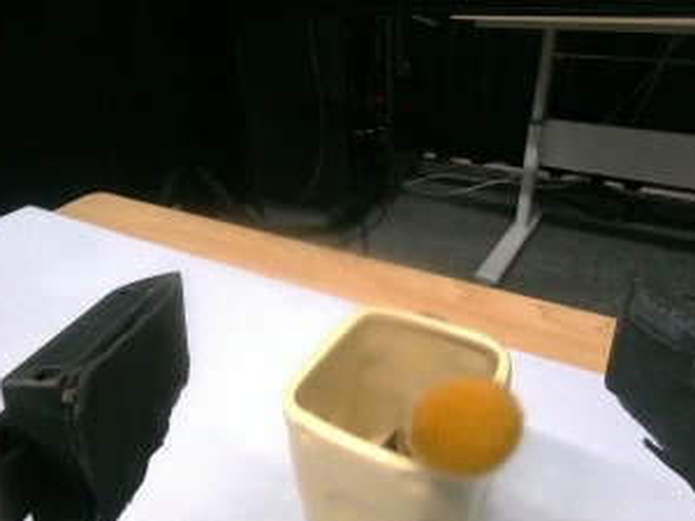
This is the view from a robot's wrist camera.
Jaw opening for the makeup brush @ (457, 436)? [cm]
3.0
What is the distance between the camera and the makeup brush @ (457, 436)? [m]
0.146
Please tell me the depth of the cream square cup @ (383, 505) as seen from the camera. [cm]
20.0
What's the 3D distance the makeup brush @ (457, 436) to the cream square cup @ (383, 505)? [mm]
73
